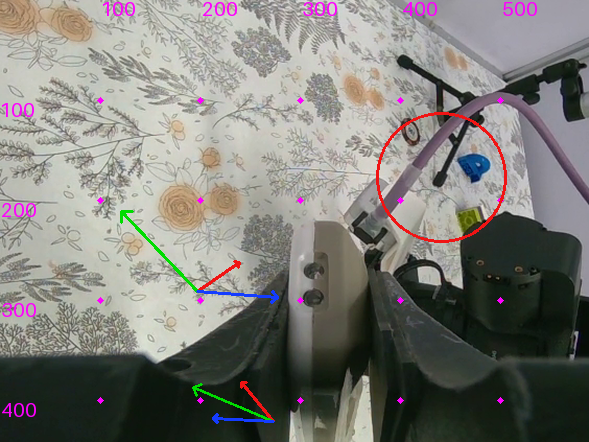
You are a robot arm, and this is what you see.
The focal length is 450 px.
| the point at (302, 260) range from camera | 0.120 m |
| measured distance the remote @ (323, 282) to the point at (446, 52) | 0.739 m |
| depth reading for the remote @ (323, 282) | 0.116 m |
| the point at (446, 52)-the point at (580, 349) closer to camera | the point at (580, 349) |
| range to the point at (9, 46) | 0.331 m |
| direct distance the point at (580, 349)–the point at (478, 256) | 0.103 m |
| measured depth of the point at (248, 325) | 0.096 m |
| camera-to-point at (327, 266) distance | 0.118 m |
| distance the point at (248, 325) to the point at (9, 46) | 0.331 m |
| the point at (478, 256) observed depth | 0.257 m |
